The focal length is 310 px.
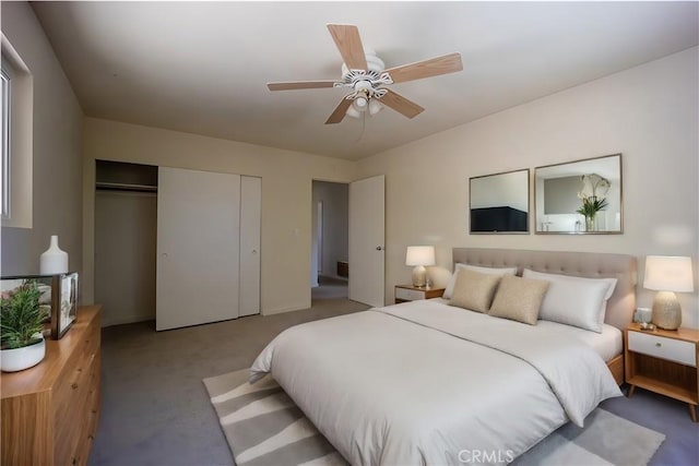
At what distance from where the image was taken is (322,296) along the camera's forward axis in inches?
237

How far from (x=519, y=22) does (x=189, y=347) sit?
4015mm

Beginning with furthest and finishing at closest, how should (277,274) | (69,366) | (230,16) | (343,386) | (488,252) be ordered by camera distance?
(277,274)
(488,252)
(230,16)
(343,386)
(69,366)

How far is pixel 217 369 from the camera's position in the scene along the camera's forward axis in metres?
2.78

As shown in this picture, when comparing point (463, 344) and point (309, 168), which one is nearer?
point (463, 344)

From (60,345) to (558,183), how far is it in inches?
146

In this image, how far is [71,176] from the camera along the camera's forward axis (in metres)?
2.88

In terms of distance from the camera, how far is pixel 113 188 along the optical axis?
4.12 meters

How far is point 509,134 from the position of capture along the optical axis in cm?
332

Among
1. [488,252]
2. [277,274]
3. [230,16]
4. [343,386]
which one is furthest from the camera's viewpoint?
[277,274]

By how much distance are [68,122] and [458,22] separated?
326 cm

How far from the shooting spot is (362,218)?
539 cm

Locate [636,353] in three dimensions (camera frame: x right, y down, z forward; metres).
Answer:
(2.13, 0.89, 2.31)

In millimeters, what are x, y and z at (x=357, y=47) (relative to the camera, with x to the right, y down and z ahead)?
(45, -1029, 1728)

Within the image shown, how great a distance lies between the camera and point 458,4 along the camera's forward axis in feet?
5.95

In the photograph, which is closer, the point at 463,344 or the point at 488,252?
the point at 463,344

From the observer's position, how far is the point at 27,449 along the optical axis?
920 millimetres

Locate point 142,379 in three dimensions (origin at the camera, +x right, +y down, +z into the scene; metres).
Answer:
(-1.72, 1.21, 2.58)

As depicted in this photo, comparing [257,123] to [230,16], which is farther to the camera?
[257,123]

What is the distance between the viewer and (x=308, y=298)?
5102 mm

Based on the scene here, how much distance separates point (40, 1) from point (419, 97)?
2760 mm

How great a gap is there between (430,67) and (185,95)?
238 cm

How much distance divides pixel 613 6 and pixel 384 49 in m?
1.36
